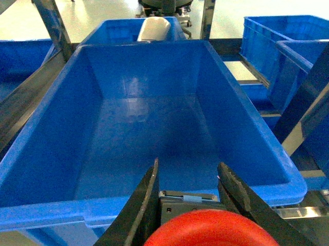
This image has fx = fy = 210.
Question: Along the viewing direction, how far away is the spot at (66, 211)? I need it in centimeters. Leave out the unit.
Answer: 20.1

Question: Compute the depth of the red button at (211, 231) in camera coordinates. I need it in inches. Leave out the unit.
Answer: 2.3

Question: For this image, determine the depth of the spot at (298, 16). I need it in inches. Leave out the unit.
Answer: 37.2

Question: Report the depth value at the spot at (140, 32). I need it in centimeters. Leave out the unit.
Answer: 85.8

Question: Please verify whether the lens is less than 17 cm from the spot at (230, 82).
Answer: No

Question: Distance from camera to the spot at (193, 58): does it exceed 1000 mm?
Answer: No

